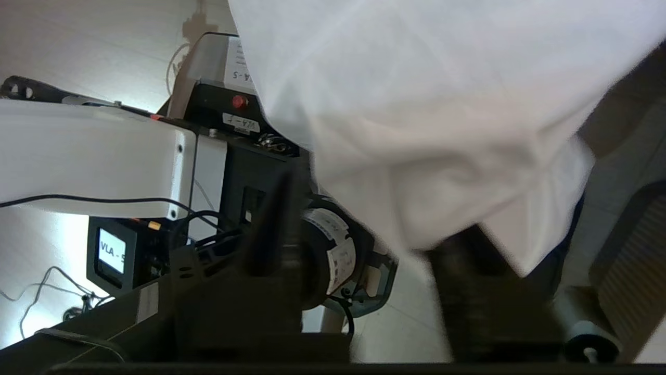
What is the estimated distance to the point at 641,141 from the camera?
2.358 ft

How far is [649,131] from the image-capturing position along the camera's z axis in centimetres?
71.3

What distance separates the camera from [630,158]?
0.73 metres

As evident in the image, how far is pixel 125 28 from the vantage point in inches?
42.96

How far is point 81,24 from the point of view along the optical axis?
3.963 feet
